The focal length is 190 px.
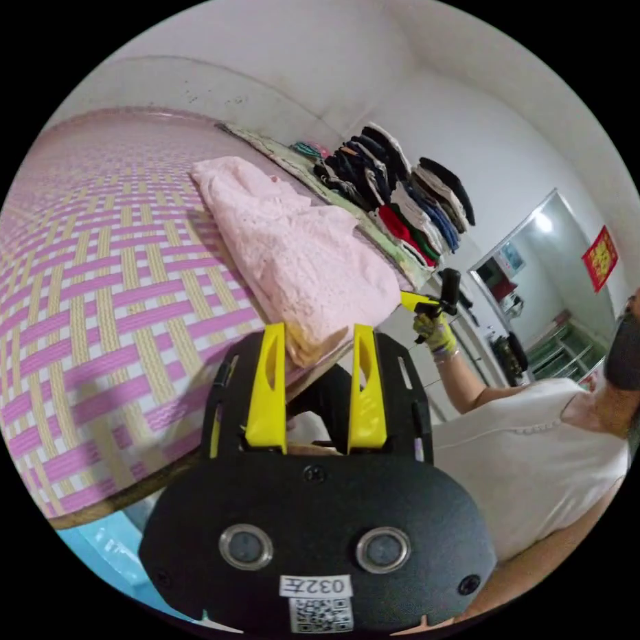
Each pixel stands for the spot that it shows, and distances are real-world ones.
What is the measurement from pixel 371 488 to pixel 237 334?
15.1 cm

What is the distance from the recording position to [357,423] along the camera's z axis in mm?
65

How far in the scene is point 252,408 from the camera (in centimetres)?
7.0

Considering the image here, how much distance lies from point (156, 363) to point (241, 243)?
0.138m

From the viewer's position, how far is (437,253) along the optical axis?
0.745 metres

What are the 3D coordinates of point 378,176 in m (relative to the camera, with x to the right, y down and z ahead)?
(0.266, -0.674, 0.737)

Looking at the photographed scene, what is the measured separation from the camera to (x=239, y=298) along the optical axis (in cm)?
18.1

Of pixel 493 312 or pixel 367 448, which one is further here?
pixel 493 312

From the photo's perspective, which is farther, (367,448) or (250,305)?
(250,305)

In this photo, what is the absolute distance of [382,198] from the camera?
86.3cm

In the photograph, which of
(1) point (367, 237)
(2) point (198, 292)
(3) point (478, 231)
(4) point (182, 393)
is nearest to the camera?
(4) point (182, 393)

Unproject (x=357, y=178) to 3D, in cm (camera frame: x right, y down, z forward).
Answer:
(16.3, -64.0, 72.5)

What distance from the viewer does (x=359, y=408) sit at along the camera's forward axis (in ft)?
0.231

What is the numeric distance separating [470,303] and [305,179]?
1.392 m

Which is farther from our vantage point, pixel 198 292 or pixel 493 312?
pixel 493 312

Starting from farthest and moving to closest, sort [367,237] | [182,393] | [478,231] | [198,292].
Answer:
[478,231] > [367,237] > [198,292] > [182,393]

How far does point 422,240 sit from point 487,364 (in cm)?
111.1

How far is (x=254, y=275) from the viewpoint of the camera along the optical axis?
0.182 m

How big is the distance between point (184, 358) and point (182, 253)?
119 millimetres

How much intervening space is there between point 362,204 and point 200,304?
0.935m

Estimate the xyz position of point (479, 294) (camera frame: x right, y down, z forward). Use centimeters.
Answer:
(133.2, -21.9, 127.1)

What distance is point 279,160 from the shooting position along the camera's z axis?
729mm

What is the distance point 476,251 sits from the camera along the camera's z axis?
1208 millimetres
